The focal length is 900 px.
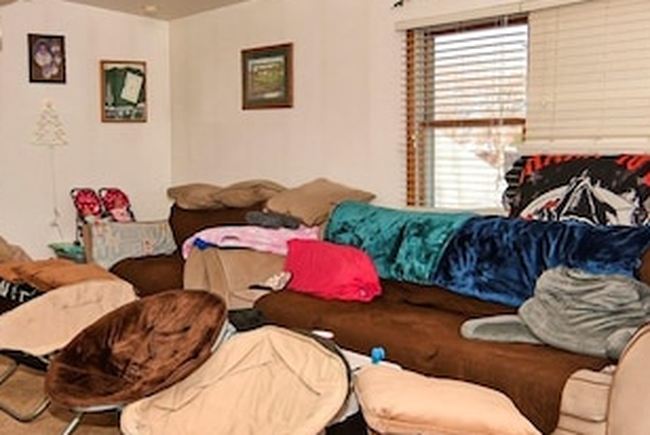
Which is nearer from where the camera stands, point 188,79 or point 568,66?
point 568,66

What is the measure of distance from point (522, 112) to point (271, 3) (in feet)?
7.86

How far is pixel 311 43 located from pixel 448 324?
281 centimetres

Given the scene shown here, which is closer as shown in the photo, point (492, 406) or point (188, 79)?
point (492, 406)

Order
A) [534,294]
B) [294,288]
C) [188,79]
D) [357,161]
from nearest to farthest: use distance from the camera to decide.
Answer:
[534,294] < [294,288] < [357,161] < [188,79]

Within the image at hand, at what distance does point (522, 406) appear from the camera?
331 cm

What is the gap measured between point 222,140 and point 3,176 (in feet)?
5.75

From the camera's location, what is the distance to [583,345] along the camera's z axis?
3.50 metres

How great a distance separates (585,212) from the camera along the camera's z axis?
4268 mm

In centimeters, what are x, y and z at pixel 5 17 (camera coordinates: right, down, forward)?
(-249, -155, 688)

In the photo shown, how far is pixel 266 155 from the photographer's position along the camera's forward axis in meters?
6.65

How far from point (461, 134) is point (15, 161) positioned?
12.0ft

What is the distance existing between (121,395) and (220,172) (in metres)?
4.34

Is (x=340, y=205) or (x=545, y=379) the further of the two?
(x=340, y=205)

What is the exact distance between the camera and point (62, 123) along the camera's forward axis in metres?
7.22

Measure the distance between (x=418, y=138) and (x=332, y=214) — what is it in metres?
0.70

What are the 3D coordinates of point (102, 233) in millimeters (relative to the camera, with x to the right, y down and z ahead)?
(-1670, 119, 6646)

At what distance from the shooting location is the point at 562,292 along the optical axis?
3.70 meters

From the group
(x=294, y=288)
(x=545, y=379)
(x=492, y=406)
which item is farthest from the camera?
(x=294, y=288)

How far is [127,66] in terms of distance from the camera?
7520 millimetres

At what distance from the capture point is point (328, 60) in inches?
239

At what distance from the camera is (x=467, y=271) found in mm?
4475

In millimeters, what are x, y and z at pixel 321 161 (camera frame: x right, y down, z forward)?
(-26, -381, 6163)
